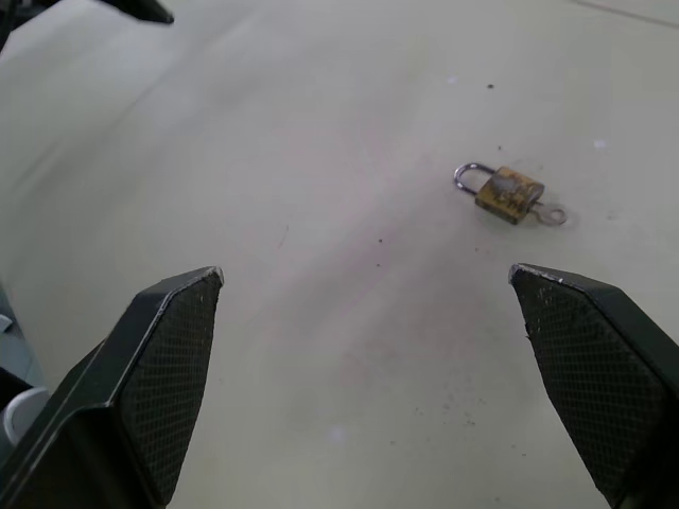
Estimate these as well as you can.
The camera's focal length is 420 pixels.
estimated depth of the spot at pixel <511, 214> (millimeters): 187
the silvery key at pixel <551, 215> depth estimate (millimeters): 187
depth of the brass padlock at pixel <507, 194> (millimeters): 191
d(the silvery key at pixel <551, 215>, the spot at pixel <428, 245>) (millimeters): 56
